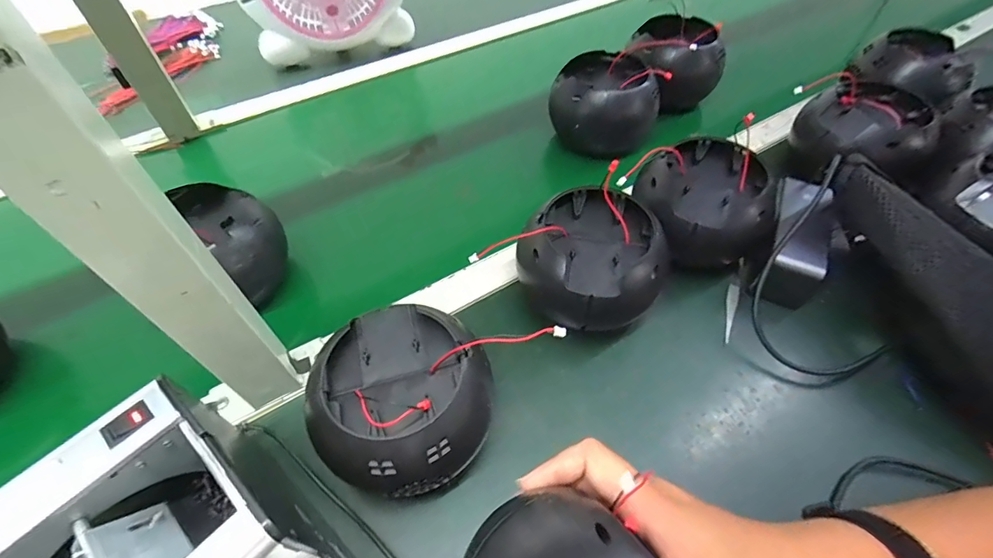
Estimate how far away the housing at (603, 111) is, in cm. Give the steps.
Edge pixels: (547, 103), (660, 103)
Actual size ≈ 14.1 cm
Apparent size = 660 - 547 = 113 px
Focal length ≈ 450 px
Depth = focal length · actual size / apparent size = 450 · 14.1 / 113 = 56.2 cm
